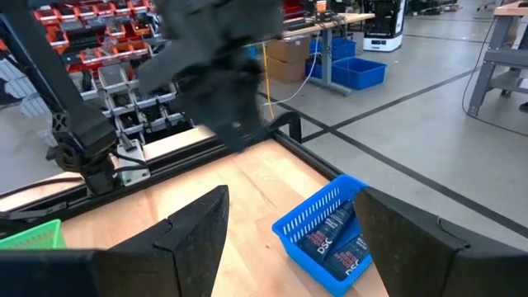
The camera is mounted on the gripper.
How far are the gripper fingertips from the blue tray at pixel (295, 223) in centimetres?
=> 27.4
